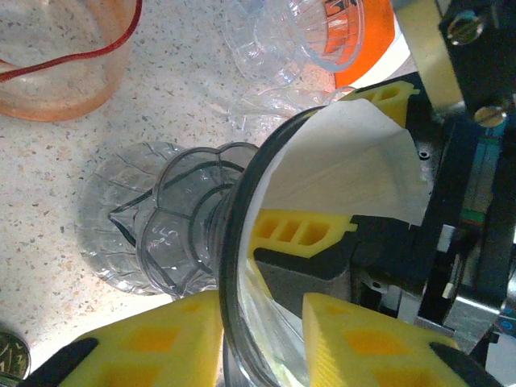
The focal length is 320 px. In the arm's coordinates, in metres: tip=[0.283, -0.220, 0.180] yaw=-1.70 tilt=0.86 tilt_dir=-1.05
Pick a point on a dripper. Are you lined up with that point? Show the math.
Dripper: at (240, 234)
Spot straight below the gripper: (158, 266)
Gap right in the image ≈ -0.011 m, after correcting for the viewing angle (in raw pixels, the point is right of the landing spot)
Gap up in the image ≈ 0.023 m
Image right, in the arm's axes = (cos(yaw), sin(yaw)) = (cos(-1.70), sin(-1.70)) = (-0.129, -0.992)
Image up, in the arm's axes = (-sin(yaw), cos(yaw)) = (0.992, -0.129)
Move = gap right · image right + gap up · image up = -0.011 · (-0.129, -0.992) + 0.023 · (0.992, -0.129) = (0.024, 0.008) m
New position = tip + move = (0.283, -0.220) + (0.024, 0.008) = (0.307, -0.212) m
Length of the move = √(0.024² + 0.008²) = 0.025 m
Lined up (within 0.02 m)? 0.025 ≥ 0.02, so no
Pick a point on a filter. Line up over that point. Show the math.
Filter: at (347, 161)
Spot straight below the gripper: (158, 266)
Gap right in the image ≈ 0.051 m
Gap up in the image ≈ 0.047 m
Image right, in the arm's axes = (cos(yaw), sin(yaw)) = (cos(-1.70), sin(-1.70)) = (-0.129, -0.992)
Image up, in the arm's axes = (-sin(yaw), cos(yaw)) = (0.992, -0.129)
Move = gap right · image right + gap up · image up = 0.051 · (-0.129, -0.992) + 0.047 · (0.992, -0.129) = (0.040, -0.057) m
New position = tip + move = (0.283, -0.220) + (0.040, -0.057) = (0.323, -0.277) m
Length of the move = √(0.040² + (-0.057)²) = 0.070 m
Lined up already (within 0.02 m)? 0.070 ≥ 0.02, so no
